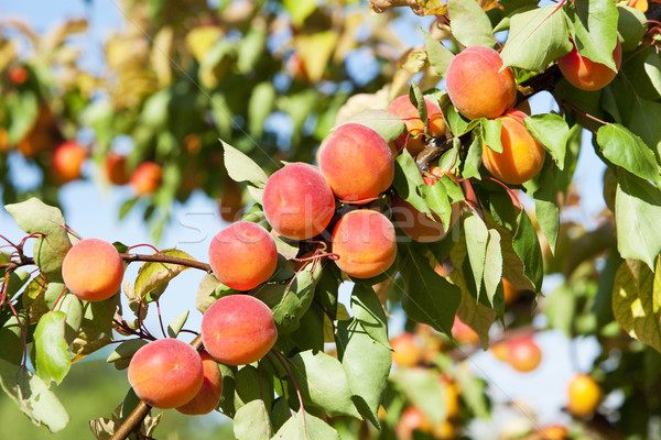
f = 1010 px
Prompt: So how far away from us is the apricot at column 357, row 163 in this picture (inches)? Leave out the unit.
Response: 23.1

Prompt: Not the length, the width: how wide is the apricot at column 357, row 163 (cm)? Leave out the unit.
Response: 4.7

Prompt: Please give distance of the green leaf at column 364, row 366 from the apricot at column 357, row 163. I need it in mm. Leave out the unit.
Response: 118

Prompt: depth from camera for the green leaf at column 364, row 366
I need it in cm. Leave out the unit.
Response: 57.9

